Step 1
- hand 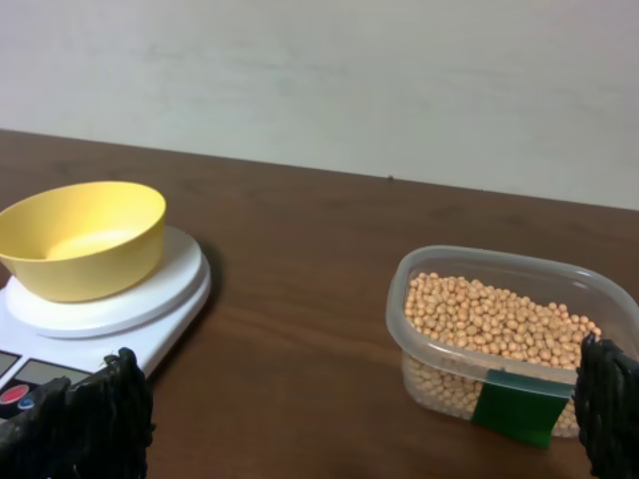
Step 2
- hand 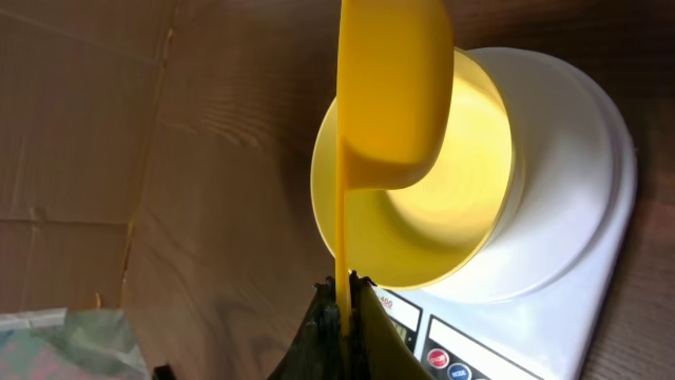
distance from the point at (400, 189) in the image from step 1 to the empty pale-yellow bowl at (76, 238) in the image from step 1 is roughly 38.7 centimeters
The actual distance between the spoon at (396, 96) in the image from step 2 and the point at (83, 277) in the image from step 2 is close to 93.8 centimeters.
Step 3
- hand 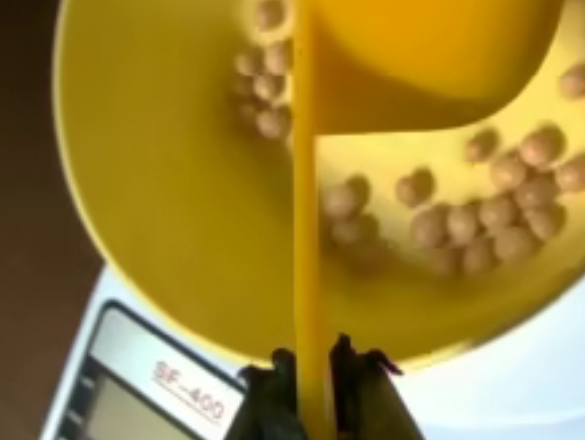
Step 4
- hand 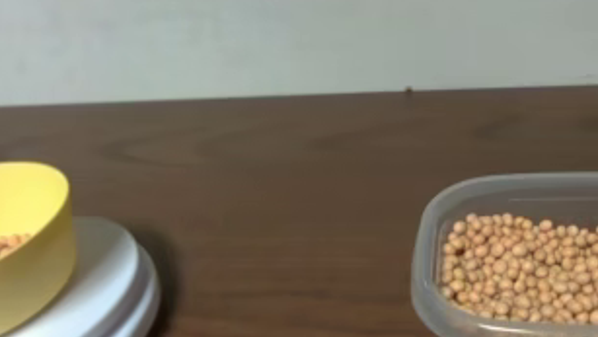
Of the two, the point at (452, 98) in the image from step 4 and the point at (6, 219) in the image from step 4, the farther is the point at (452, 98) in the image from step 4.
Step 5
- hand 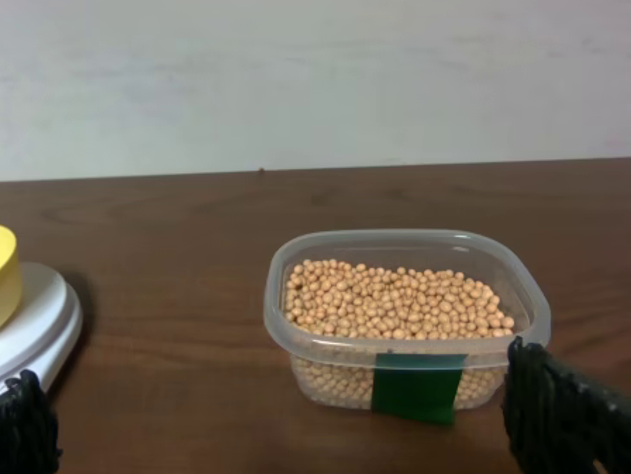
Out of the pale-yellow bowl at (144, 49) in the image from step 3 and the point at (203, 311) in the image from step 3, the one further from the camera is the pale-yellow bowl at (144, 49) in the image from step 3.
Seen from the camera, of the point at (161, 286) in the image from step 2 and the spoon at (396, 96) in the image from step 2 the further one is the point at (161, 286) in the image from step 2.
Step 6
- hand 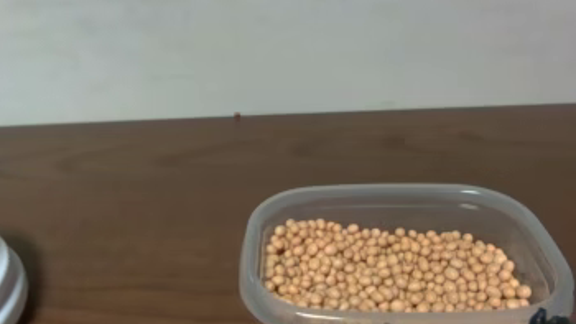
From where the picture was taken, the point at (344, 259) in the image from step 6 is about 30.6 centimeters away.
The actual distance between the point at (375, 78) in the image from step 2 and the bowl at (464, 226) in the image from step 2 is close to 11.0 centimeters.
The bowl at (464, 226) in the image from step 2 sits 17.6 centimeters from the camera.
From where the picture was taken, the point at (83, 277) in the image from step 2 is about 78.3 centimeters away.
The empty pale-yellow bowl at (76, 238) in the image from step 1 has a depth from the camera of 37.4 centimeters.
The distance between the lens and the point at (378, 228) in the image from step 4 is 42.4 centimeters.
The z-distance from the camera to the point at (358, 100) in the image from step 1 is 57.6 centimeters.
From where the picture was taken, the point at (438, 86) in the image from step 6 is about 60.9 centimeters away.
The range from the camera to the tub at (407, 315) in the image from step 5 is 30.8 centimeters.
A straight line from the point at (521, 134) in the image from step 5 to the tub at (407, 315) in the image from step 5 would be 39.7 centimeters long.
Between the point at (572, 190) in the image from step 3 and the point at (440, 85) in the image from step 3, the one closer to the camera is the point at (440, 85) in the image from step 3.
